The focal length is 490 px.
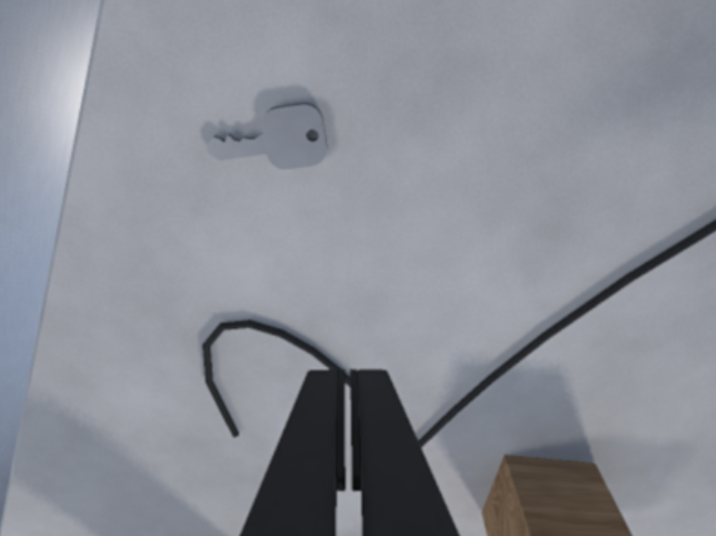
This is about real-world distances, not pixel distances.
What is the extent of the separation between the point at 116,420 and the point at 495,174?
7.75 inches

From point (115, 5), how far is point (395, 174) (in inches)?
3.90

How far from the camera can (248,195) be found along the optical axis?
169mm

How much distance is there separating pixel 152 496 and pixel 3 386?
113.2 cm

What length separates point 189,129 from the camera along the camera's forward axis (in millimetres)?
158

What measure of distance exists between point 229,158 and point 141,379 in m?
0.112

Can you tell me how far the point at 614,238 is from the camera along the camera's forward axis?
18.0 centimetres

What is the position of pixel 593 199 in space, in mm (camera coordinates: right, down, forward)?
(81, -24, 172)

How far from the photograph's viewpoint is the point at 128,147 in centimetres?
16.0

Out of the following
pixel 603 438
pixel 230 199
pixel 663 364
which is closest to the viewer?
pixel 230 199

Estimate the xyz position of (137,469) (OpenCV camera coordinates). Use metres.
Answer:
(-0.110, 0.100, 0.240)

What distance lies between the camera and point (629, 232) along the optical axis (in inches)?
7.04

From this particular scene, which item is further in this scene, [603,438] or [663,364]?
[603,438]

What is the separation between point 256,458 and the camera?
9.31 inches

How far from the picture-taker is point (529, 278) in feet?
0.616

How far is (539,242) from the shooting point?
0.180 m
